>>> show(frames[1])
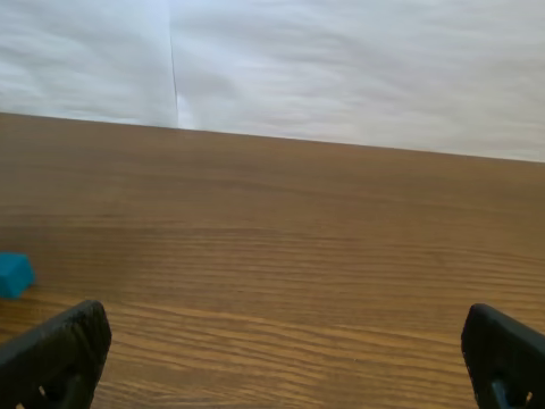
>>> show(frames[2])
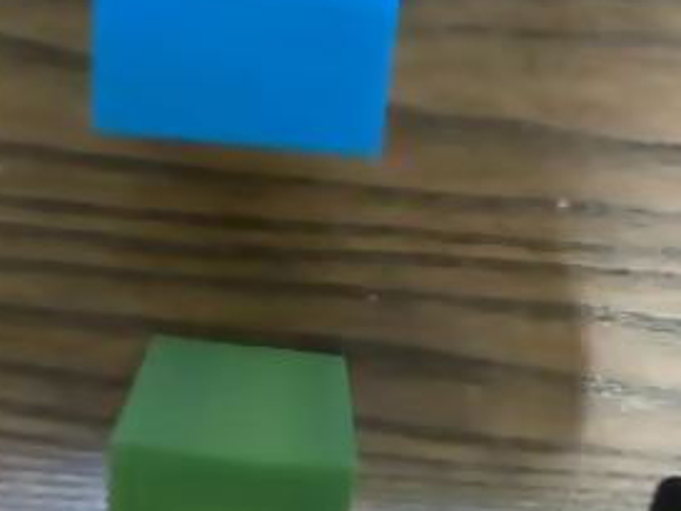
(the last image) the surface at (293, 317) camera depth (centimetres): 11
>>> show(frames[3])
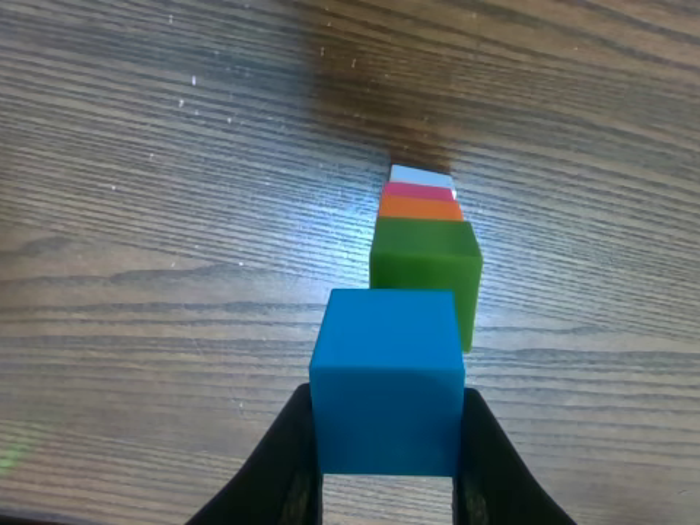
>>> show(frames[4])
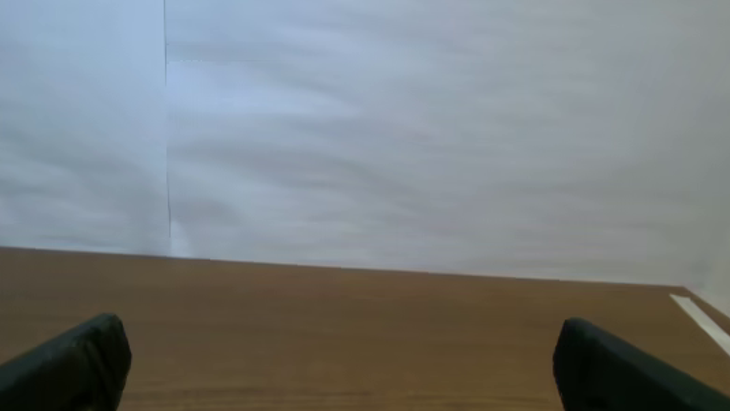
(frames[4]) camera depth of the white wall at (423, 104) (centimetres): 60
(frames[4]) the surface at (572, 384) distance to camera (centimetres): 9
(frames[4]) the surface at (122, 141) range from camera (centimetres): 60
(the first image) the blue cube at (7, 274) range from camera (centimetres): 31
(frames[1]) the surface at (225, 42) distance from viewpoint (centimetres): 56
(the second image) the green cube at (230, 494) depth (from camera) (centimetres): 9
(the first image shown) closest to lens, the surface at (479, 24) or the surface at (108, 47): surface at (479, 24)
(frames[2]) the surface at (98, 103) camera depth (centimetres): 7
